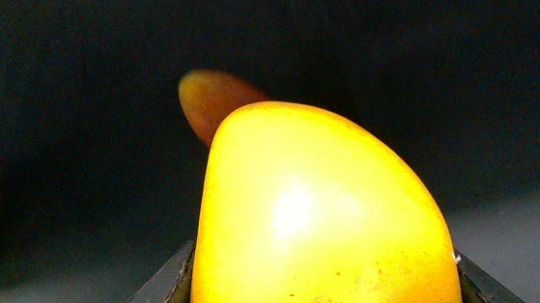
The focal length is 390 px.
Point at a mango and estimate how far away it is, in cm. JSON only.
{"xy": [326, 293], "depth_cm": 6.8}
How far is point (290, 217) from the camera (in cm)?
7.2
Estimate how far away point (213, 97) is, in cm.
26.1
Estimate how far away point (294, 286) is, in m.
0.068
